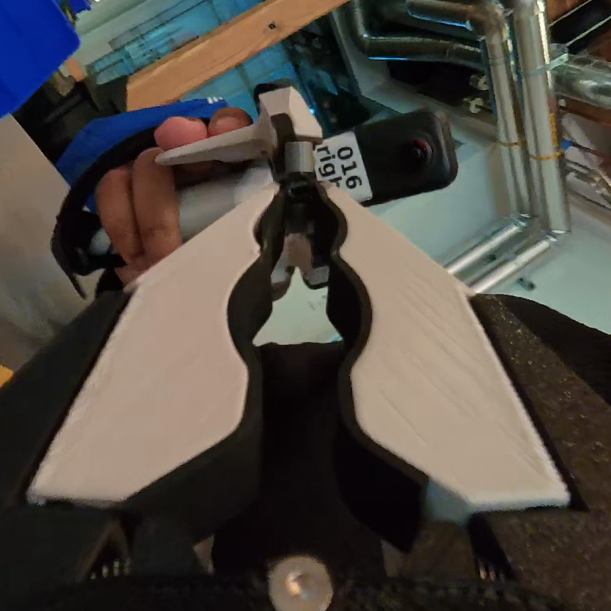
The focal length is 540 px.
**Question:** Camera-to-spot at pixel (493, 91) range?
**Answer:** 286.9 cm.

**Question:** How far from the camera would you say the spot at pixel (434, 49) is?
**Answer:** 346.9 cm.

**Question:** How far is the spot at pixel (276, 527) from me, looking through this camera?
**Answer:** 34.4 cm.

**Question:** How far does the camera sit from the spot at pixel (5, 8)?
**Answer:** 27.3 cm.

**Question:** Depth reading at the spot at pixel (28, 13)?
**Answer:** 27.7 cm.

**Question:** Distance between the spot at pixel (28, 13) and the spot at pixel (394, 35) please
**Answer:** 418.5 cm.

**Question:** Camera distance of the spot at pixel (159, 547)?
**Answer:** 6.2 cm.

